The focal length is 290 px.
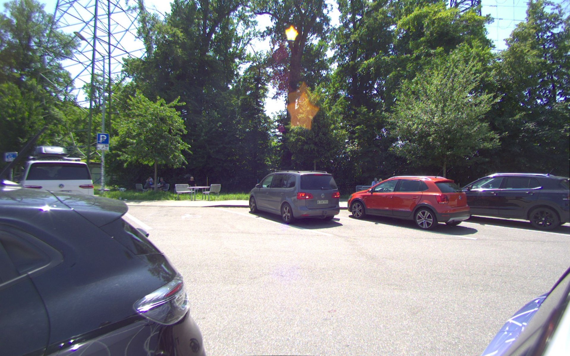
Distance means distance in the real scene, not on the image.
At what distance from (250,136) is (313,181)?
62.0 ft

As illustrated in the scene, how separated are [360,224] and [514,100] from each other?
20.1 m

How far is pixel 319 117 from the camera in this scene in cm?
1830

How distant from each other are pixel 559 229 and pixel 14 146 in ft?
120

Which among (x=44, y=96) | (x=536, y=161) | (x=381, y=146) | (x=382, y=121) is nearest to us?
(x=536, y=161)

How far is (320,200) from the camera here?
8938mm

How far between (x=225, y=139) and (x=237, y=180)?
12.6 feet

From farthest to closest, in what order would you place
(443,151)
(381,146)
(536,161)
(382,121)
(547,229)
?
1. (382,121)
2. (381,146)
3. (536,161)
4. (443,151)
5. (547,229)

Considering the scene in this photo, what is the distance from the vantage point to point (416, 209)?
27.9ft

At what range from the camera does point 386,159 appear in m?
24.0

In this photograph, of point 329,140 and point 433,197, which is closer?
point 433,197

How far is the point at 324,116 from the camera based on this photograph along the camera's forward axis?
18447 millimetres

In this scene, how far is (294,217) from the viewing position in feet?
29.5

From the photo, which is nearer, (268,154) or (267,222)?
(267,222)

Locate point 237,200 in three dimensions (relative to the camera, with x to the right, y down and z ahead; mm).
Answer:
(-2230, 1287, 15035)

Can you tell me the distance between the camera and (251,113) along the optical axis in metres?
26.5

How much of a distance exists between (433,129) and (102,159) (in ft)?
99.3

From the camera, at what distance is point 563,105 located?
60.9 feet

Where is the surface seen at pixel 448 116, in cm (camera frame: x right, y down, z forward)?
(906, -302, 1598)

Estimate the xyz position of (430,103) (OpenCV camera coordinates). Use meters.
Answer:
(8.85, -4.08, 17.44)

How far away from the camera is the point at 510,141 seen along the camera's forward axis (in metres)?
19.9

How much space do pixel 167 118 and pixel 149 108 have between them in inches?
51.8

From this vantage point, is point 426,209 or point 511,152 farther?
point 511,152
